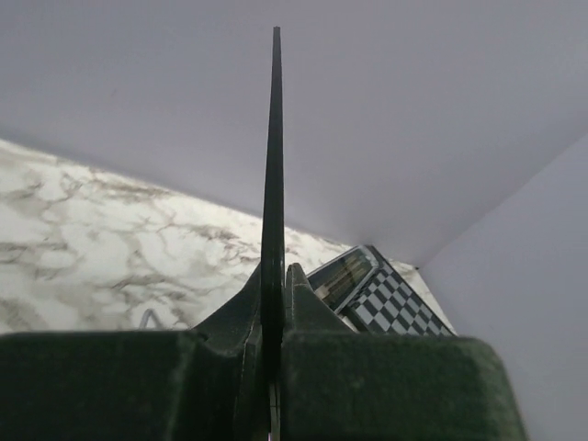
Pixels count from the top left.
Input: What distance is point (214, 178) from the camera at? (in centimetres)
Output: Approx. 65 cm
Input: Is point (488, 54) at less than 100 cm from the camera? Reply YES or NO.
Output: YES
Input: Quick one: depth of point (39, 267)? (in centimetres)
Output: Approx. 39 cm
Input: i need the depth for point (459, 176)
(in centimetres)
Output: Approx. 87 cm
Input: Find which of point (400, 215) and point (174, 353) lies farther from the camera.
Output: Point (400, 215)
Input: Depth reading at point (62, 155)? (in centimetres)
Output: Approx. 53 cm
